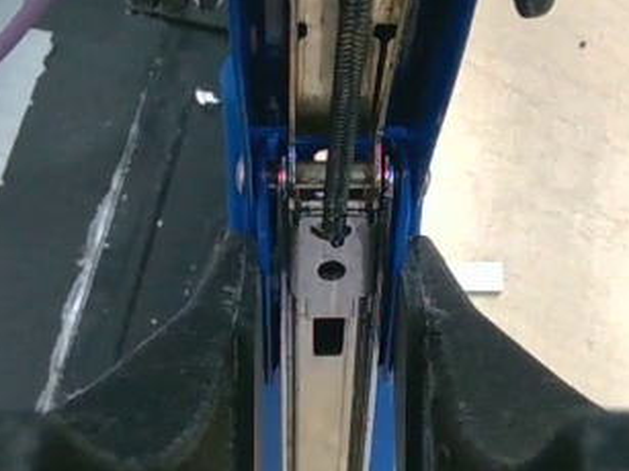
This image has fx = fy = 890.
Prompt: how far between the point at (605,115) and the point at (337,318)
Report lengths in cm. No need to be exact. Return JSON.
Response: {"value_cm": 33}

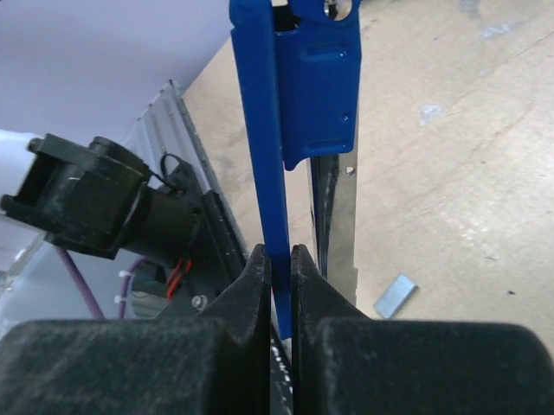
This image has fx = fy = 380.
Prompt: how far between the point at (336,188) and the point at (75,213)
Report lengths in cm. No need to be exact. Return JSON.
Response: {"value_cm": 22}

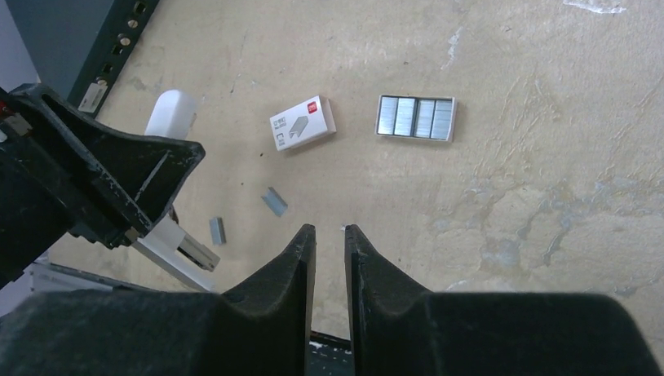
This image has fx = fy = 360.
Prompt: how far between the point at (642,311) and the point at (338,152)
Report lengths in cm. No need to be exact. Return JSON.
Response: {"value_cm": 22}

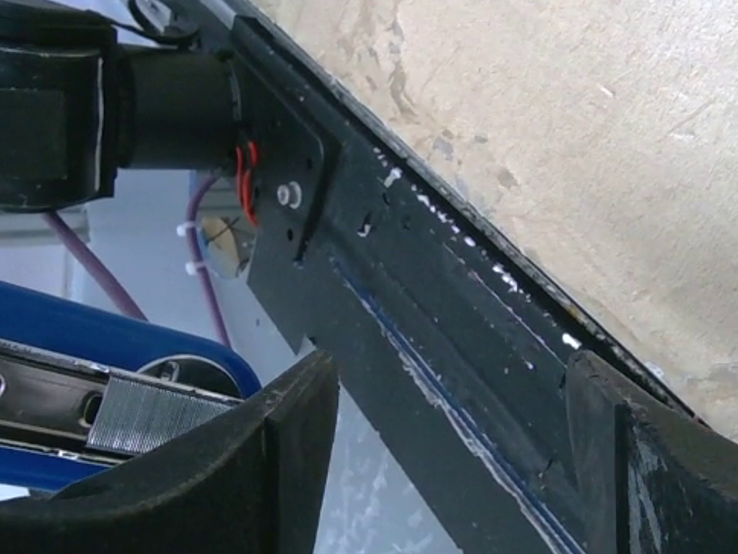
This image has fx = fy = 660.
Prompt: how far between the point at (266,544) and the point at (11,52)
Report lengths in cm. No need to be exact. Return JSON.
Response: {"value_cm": 26}

